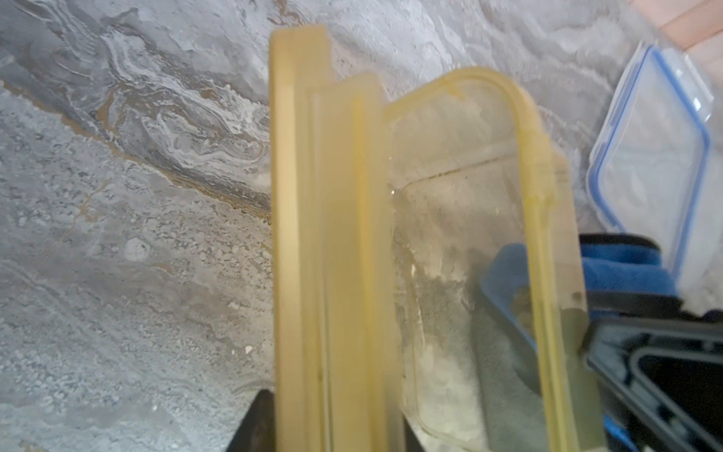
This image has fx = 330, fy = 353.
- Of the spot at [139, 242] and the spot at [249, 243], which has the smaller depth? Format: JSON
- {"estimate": "spot at [139, 242]"}
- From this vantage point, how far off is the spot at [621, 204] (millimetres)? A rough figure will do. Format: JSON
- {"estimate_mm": 343}
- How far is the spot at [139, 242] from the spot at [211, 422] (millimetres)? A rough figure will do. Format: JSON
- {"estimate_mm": 87}
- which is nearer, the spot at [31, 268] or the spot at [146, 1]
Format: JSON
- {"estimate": "spot at [31, 268]"}
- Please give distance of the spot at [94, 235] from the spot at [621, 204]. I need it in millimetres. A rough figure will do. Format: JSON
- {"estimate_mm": 420}
